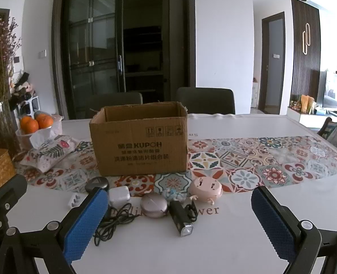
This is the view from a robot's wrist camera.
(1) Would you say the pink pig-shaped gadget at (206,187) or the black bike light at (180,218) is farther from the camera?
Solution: That would be the pink pig-shaped gadget.
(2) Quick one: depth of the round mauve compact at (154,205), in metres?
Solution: Depth: 0.314m.
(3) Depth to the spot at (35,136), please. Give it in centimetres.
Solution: 44.7cm or so.
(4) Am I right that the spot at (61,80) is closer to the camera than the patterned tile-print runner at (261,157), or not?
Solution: No
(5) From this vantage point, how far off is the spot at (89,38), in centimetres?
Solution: The spot at (89,38) sits about 154.8cm away.
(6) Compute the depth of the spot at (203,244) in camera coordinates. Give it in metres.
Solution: It's roughly 0.255m from the lens.
